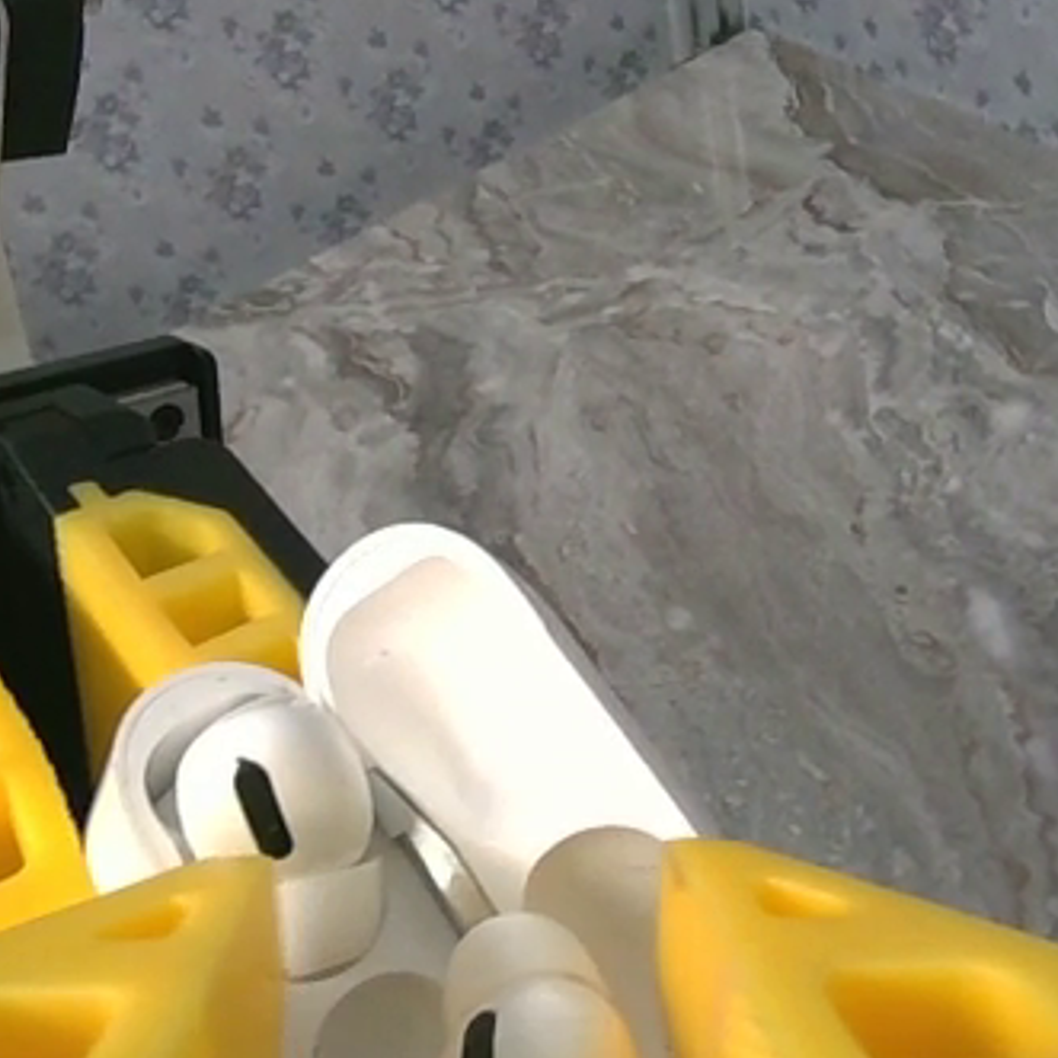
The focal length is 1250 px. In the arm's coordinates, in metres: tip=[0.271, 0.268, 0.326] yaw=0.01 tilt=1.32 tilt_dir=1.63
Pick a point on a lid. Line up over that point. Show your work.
Lid: pixel (468, 704)
Where the gripper would land: (469, 905)
Error right in the picture ≈ 0.001 m
Error up in the picture ≈ 0.018 m
Picture right, in the arm's axes = (cos(yaw), sin(yaw)) = (cos(0.01), sin(0.01)) = (1.000, 0.010)
Picture up, in the arm's axes = (-sin(yaw), cos(yaw)) = (-0.010, 1.000)
Move = error right × picture right + error up × picture up = 0.001 × (1.000, 0.010) + 0.018 × (-0.010, 1.000) = (0.001, 0.018) m
New position = tip + move = (0.271, 0.268) + (0.001, 0.018) = (0.272, 0.286) m
Length of the move = √(0.001² + 0.018²) = 0.018 m
Already lined up (within 0.02 m)? 0.018 < 0.02, so yes
